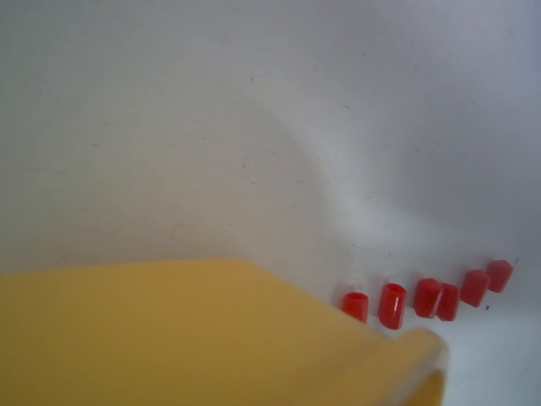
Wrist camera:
> Range to the point at <265, 20>? In cm, please. Digits only.
8.4
> distance from the point at <5, 200> to the point at <334, 239>? In cm, please. Digits only.
12.5
> Check which of the point at <5, 200> and the point at <334, 239> is farther from the camera.
point at <334, 239>
